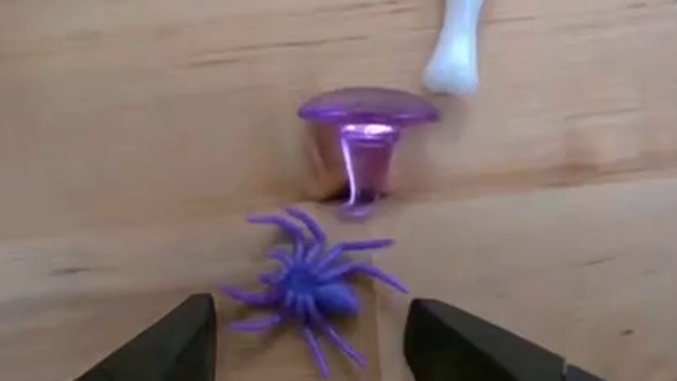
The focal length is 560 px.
Q: How far does the camera sit from the smooth whitish bone at <464, 16>? Round it. Say it as you would aloud.
A: Four inches.
Q: Point <522, 102> to the purple spider at <307, 285>, how far? Round it. Say it as you would aloud.
A: Two inches.
Q: I want to know how far the glossy purple mushroom-like trinket at <362, 130> is from the camera. Round it. Say it as you would aloud.
A: Four inches.
